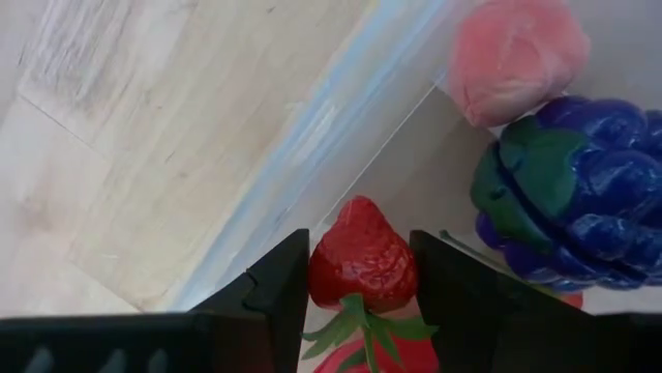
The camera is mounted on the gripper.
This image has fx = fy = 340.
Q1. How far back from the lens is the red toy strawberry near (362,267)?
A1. 3.4in

